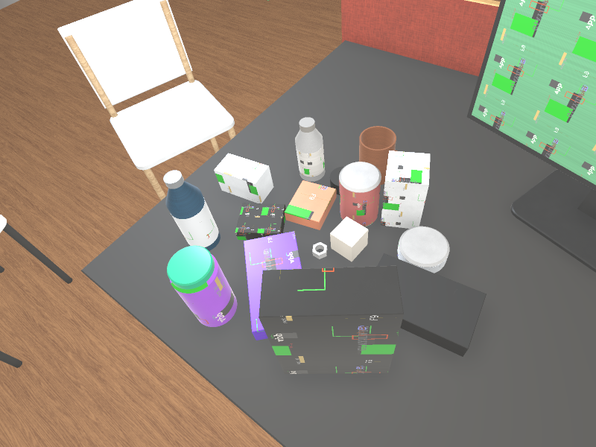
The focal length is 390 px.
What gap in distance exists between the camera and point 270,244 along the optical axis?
0.708 meters

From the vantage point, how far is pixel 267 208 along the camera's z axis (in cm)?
77.5

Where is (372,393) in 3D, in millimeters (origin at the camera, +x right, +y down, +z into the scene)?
(109, 250, 575)

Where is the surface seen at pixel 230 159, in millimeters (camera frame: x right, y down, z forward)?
(-140, -134, 816)

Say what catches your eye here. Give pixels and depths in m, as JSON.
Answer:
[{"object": "can", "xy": [424, 248], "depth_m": 0.672}, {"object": "bottle", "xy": [191, 211], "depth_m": 0.667}, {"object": "jar", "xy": [202, 285], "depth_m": 0.560}, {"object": "box", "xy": [260, 220], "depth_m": 0.757}]

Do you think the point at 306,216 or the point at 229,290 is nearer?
the point at 229,290

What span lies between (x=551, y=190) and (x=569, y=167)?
0.080 metres

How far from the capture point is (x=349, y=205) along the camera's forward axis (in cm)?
70.8

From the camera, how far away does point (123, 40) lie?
5.117 feet

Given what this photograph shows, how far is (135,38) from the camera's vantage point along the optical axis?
1.578 metres

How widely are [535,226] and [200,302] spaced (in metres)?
0.596

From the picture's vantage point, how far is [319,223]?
747 mm

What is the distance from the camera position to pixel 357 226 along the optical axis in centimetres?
69.8

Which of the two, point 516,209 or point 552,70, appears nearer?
point 552,70

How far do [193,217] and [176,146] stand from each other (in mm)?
981

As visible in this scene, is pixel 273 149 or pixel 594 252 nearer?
pixel 594 252

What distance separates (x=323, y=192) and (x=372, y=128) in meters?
0.160

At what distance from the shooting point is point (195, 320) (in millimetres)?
675
